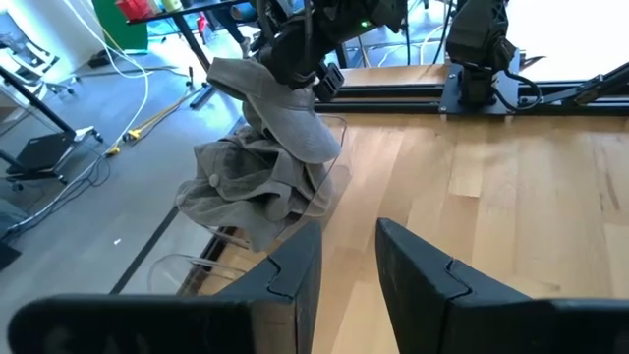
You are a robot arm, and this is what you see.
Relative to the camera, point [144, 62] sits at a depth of 416.5 centimetres.
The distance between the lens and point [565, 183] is 44.5 centimetres.
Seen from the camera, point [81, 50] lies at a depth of 449.0 centimetres.
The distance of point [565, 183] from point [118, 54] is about 555.1 centimetres.
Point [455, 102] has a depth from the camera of 58.9 centimetres.
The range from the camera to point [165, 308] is 3.4 centimetres.
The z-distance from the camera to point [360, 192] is 54.7 centimetres.
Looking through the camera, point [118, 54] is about 457.1 centimetres away.
